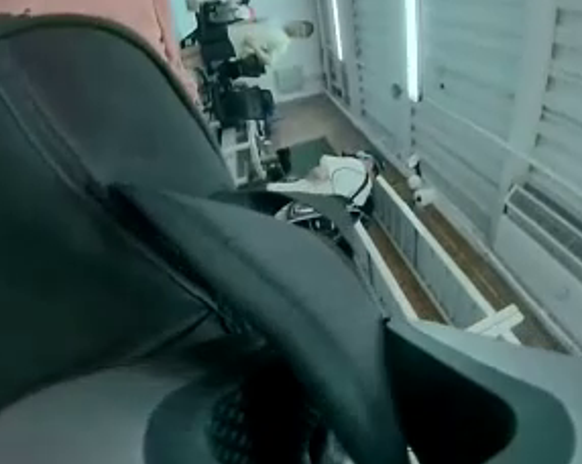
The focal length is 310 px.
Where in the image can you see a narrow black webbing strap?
(298, 302)

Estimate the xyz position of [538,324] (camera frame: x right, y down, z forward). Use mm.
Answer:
(1915, 844, 1998)

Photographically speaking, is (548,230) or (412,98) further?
(412,98)

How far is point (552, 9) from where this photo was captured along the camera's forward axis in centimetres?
118.7

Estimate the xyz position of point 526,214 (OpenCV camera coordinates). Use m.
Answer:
(1.764, -0.067, 1.926)

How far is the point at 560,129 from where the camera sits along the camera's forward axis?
1584mm

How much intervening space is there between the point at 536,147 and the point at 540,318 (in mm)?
1383

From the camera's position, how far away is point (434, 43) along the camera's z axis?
2.671 m

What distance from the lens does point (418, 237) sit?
2299 mm

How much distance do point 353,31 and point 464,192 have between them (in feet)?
11.137

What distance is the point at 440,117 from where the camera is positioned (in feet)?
10.167

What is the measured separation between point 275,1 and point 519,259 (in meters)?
5.348

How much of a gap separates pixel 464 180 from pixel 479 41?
60.62 inches

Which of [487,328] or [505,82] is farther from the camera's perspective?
[505,82]

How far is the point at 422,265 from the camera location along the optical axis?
95.41 inches

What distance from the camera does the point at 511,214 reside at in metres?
2.082

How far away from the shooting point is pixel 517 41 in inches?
64.26

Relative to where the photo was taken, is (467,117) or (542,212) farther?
(467,117)
